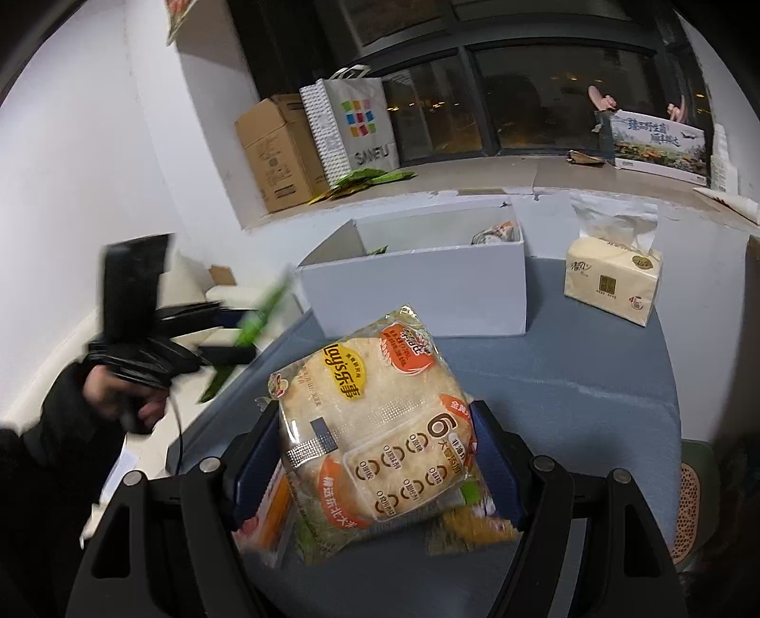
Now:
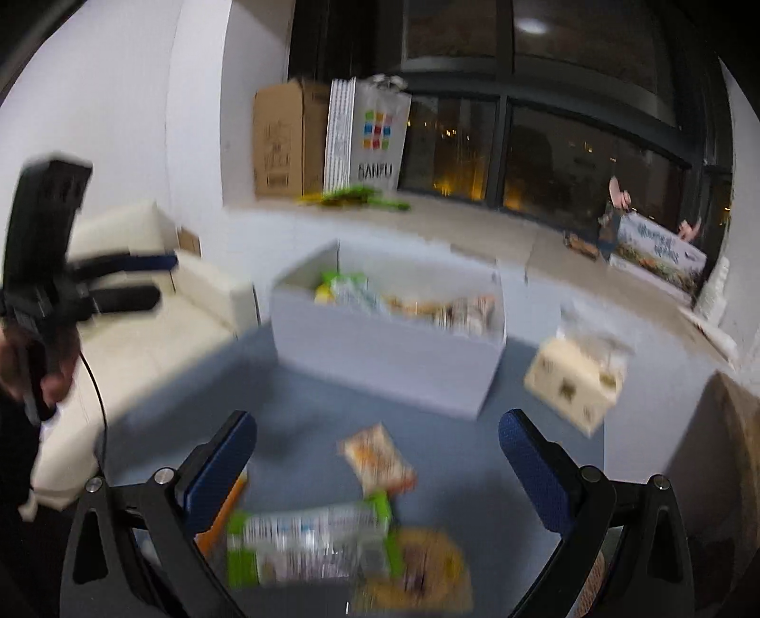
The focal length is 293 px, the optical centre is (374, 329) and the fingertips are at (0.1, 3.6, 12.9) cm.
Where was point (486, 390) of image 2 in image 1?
[525, 301]
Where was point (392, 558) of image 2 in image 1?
[465, 483]
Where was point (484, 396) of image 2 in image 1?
[524, 306]
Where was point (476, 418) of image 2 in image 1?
[524, 332]
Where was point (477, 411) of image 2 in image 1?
[524, 326]
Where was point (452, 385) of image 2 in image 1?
[492, 307]
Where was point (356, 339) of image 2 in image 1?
[387, 287]
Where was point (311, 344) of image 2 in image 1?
[349, 307]
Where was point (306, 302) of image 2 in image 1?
[332, 264]
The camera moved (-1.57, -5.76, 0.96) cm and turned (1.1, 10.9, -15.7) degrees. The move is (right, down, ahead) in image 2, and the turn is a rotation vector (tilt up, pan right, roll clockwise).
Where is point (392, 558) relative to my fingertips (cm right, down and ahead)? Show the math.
Same point in image 1: (465, 483)
Lens distortion: too large to triangulate
Depth by eye: about 17.6 cm
Right of the camera: about 1.4 cm
Down from the camera: about 17.8 cm
Offset = (right, down, depth) - fingertips = (1.4, 17.8, 17.6) - (0.1, 3.6, 12.9) = (1.3, 14.2, 4.7) cm
Between the fingers? no
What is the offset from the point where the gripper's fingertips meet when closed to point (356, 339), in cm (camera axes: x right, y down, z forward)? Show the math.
Same point in image 1: (387, 287)
Lens distortion: small
Without the rotation = (387, 287) rotated by (-1.1, -10.9, 15.7) degrees = (342, 290)
Shift in y = 290 - 339 = -49 px
Pixels from centre = 290 - 329 = -39 px
Depth = (focal length * move down - pixels from centre * move ahead) / shift = (293 * (-5.76) - (-39) * 0.96) / (-49) = (-1687.68 - (-37.44)) / (-49) = -1650.24 / (-49) = 33.7 cm
Right of the camera = (x - centre x) * depth / focal length = (356 - 374) * 33.7 / 293 = -2.1 cm
Down from the camera = (y - centre y) * depth / focal length = (339 - 329) * 33.7 / 293 = 1.2 cm
Offset = (right, down, depth) - fingertips = (-2.1, 1.2, 33.7) - (0.1, 3.6, 12.9) = (-2.2, -2.4, 20.8) cm
Between the fingers? no
